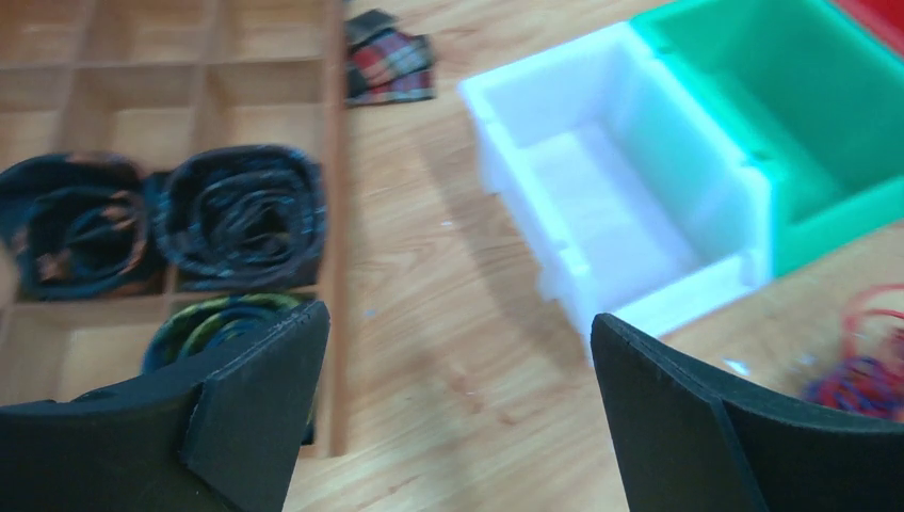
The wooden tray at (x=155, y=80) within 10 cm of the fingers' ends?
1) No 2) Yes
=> 1) No
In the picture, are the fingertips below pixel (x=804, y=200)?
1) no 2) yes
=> 2) yes
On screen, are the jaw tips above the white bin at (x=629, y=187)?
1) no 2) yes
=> 1) no
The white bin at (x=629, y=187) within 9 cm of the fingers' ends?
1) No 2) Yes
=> 1) No
